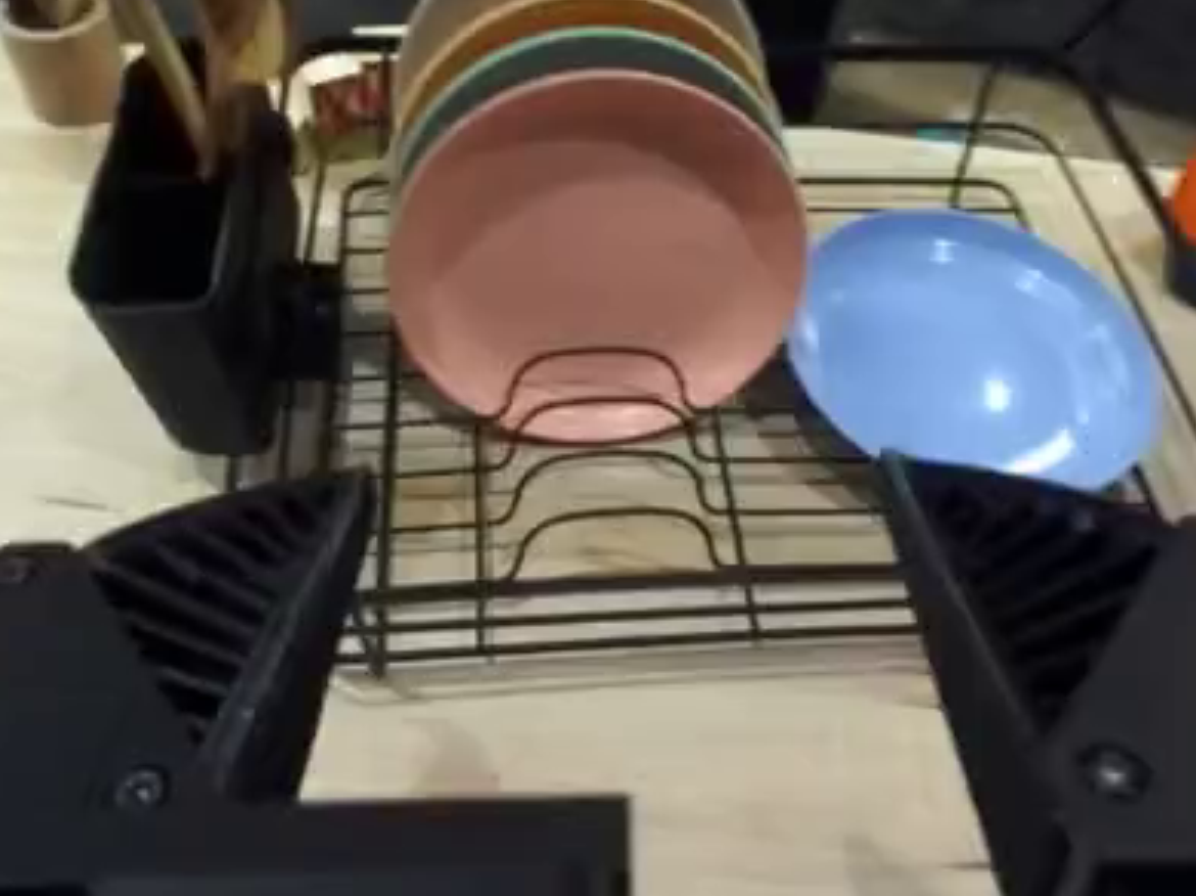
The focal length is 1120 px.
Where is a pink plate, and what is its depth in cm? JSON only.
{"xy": [602, 234], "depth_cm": 47.2}
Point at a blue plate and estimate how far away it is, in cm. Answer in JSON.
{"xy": [970, 351], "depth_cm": 54.8}
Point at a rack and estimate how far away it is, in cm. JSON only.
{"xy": [691, 535], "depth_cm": 49.4}
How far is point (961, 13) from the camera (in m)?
2.458
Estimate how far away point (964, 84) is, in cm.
203.6
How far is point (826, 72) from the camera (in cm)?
195.7
